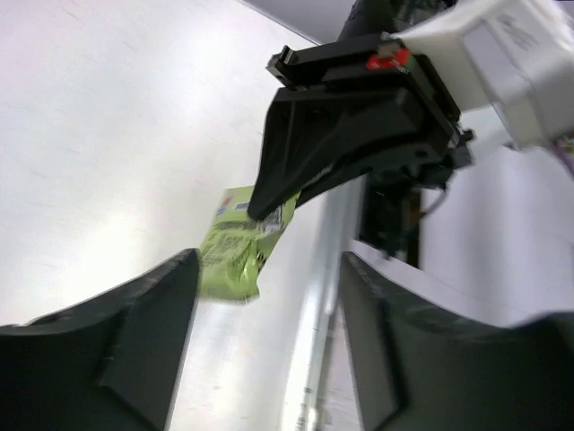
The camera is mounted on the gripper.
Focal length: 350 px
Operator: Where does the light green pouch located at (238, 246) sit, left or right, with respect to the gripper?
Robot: Left, as far as I can tell.
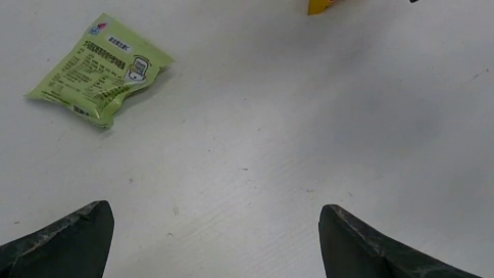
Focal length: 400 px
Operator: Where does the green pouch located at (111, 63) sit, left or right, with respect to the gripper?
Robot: Left, as far as I can tell.
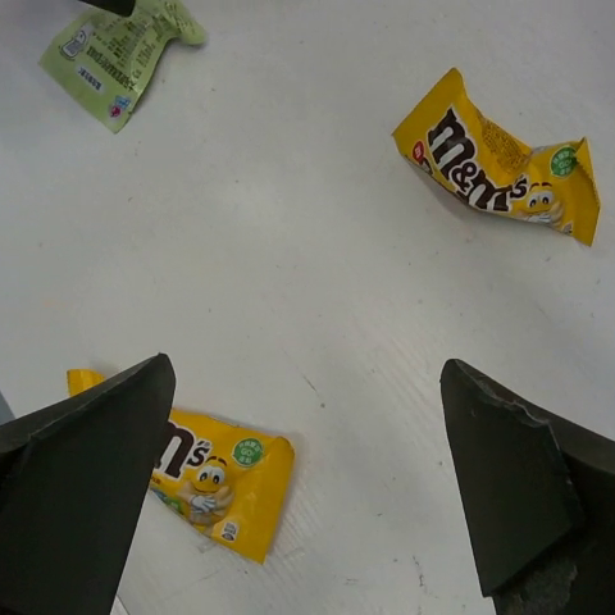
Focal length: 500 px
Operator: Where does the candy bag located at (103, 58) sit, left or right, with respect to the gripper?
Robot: Left, as far as I can tell.
